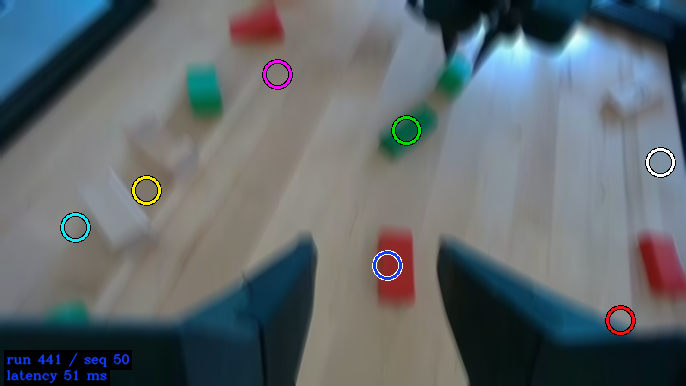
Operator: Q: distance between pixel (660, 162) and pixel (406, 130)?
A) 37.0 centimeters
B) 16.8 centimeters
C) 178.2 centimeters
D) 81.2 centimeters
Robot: A)
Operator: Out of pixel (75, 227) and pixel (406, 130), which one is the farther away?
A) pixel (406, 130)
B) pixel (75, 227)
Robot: A)
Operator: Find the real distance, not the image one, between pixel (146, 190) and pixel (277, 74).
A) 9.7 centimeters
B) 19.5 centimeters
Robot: B)
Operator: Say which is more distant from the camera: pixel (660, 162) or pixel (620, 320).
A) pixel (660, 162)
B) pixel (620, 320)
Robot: A)
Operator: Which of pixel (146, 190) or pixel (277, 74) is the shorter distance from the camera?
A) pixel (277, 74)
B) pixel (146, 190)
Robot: B)
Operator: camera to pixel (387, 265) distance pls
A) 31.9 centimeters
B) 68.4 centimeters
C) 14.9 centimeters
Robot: A)
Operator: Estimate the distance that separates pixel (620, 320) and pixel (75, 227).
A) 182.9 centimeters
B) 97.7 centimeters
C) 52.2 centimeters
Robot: C)
